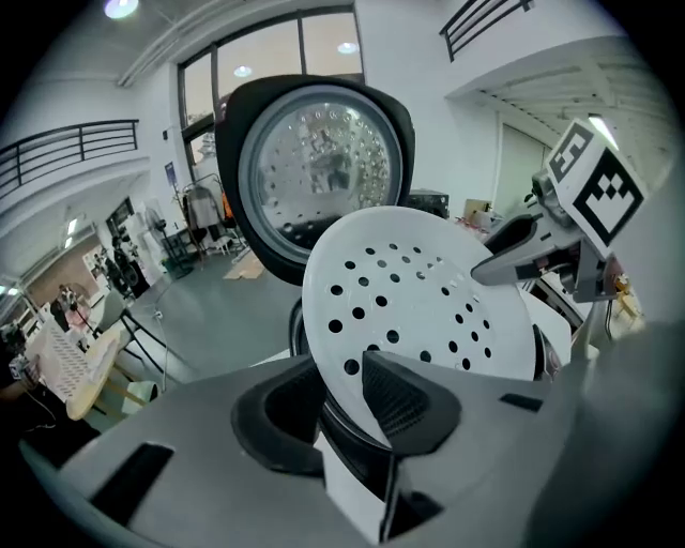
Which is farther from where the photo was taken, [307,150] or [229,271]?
[229,271]

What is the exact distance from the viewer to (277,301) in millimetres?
1630

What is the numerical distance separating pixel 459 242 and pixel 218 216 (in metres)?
3.621

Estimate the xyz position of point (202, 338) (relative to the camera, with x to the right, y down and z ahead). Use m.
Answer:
(-1.375, 0.635, 1.219)

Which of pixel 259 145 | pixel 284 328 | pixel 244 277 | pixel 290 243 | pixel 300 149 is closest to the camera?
pixel 259 145

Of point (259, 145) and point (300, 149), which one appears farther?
point (300, 149)

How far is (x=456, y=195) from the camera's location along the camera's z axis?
2260 millimetres

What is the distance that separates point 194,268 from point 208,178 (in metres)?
1.708

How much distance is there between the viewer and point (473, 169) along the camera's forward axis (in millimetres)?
1980

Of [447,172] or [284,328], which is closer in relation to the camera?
[284,328]

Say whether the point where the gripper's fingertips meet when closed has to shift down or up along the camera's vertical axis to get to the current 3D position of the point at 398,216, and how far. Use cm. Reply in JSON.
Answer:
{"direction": "up", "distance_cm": 11.3}

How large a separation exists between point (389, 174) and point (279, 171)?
159 millimetres

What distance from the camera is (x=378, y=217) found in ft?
0.498

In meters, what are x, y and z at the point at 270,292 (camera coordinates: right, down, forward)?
(-0.837, 0.215, 1.742)

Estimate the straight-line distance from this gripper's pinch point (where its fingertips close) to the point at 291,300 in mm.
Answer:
1632

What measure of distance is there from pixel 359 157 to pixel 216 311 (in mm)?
2058

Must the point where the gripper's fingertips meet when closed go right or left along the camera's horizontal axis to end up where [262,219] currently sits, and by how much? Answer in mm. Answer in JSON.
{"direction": "left", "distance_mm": 96}

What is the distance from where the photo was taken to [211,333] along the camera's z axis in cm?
127.7

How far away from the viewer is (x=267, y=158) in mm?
132

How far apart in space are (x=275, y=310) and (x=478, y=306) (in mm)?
1630

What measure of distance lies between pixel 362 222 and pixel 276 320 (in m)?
1.501

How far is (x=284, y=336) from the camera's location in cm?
126.4

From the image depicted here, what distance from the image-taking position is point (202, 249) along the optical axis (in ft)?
8.826

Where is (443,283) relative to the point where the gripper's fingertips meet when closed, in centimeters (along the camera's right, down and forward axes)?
(10.0, -4.3, 4.9)

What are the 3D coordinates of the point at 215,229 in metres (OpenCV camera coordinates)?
(-2.679, -0.931, 2.803)

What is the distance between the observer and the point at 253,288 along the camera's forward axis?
1.836 m

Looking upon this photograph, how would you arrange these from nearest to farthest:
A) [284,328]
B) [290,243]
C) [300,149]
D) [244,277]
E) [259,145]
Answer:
[259,145]
[300,149]
[290,243]
[284,328]
[244,277]
